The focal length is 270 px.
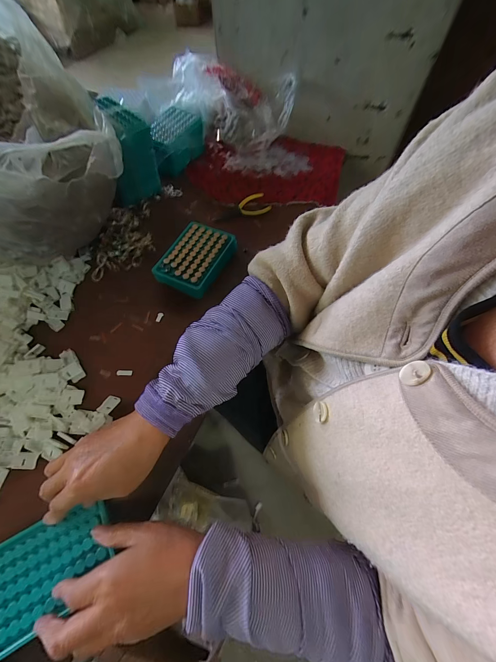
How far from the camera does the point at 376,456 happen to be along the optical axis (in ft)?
0.711

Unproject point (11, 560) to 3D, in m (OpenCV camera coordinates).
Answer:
(-0.260, 0.253, 0.297)

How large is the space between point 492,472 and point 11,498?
0.491 metres

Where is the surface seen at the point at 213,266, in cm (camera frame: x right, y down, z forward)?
(-5.9, -10.9, 46.0)

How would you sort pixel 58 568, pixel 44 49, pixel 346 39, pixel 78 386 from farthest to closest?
1. pixel 346 39
2. pixel 44 49
3. pixel 78 386
4. pixel 58 568

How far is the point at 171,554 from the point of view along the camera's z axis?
10.09 inches

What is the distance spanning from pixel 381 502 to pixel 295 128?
811 millimetres

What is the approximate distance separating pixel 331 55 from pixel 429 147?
63.8cm

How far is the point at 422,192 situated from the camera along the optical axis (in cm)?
20.5

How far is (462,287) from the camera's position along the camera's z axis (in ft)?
0.633

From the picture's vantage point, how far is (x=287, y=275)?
31.2 centimetres

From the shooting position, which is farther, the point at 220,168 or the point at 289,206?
the point at 220,168

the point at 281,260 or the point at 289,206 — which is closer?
the point at 281,260

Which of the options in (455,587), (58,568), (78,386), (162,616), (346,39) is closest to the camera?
(455,587)

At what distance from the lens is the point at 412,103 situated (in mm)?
588

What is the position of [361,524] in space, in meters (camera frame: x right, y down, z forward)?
(0.098, 0.167, 0.232)

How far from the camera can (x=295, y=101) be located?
25.65 inches

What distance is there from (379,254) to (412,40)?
57.7 cm

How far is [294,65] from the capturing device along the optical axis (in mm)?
651

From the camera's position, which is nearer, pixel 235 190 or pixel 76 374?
pixel 76 374

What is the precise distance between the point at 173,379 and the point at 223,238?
28.7 centimetres

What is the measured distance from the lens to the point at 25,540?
0.306 metres

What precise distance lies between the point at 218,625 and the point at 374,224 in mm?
373
